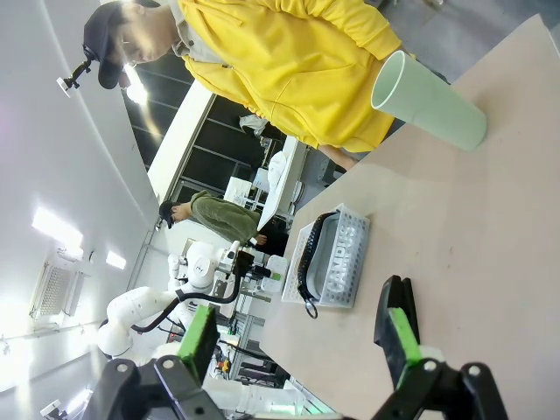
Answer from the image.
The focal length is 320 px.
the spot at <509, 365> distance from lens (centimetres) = 23
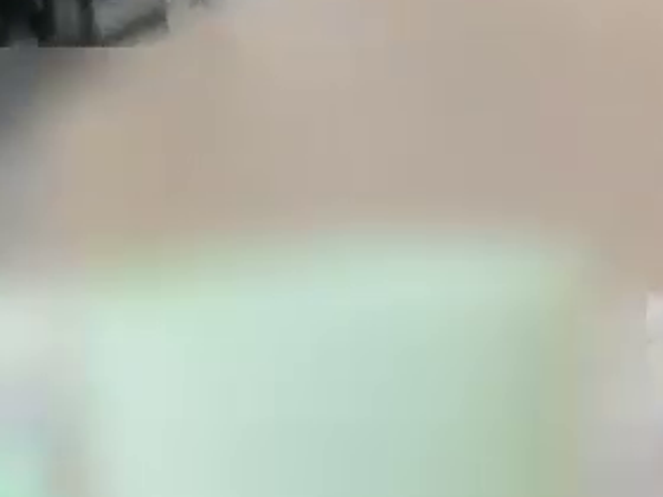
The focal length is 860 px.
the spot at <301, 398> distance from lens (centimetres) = 9
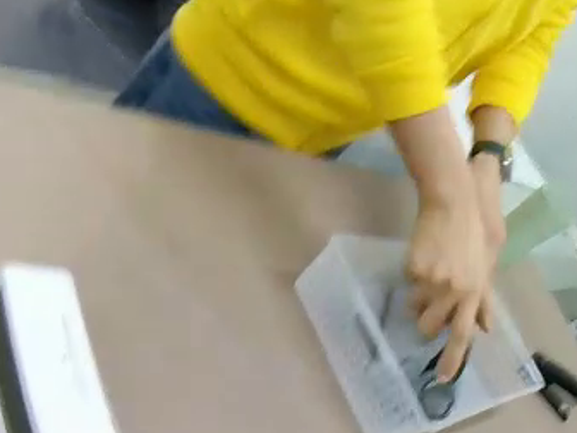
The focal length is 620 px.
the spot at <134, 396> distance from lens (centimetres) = 44
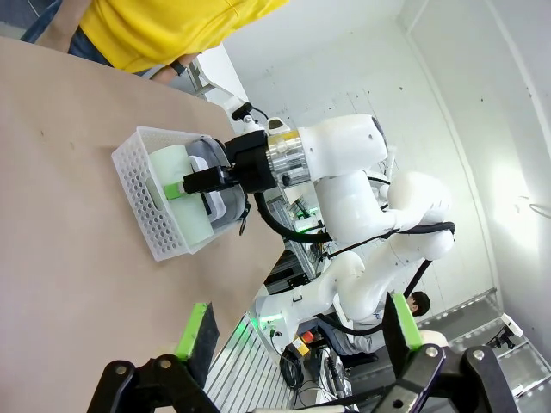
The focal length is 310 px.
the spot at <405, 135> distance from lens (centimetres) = 320
